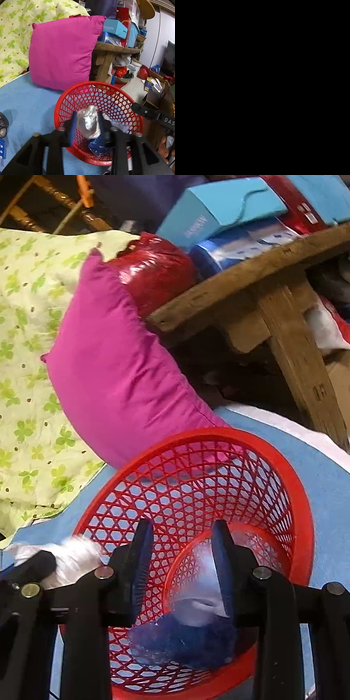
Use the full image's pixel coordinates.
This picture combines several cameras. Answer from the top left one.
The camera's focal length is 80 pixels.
Judging by depth only, is the red basket at [59, 106] nearer to the viewer than the spot at [65, 107]?
a) No b) Yes
=> b) Yes
Okay, the spot at [55, 117] versus the spot at [40, 79]: which one's closer to the camera?
a) the spot at [40, 79] b) the spot at [55, 117]
=> b) the spot at [55, 117]
Guess how far the spot at [145, 51] is from the lens.
a) 129.1 in b) 63.3 in
=> b) 63.3 in
Which one is more distant from the lens: the spot at [22, 72] or the spot at [87, 60]?
a) the spot at [22, 72] b) the spot at [87, 60]
=> a) the spot at [22, 72]
I want to know how far the spot at [148, 87] is from the camera.
a) 10.3 in b) 51.2 in c) 30.1 in d) 17.6 in
=> b) 51.2 in
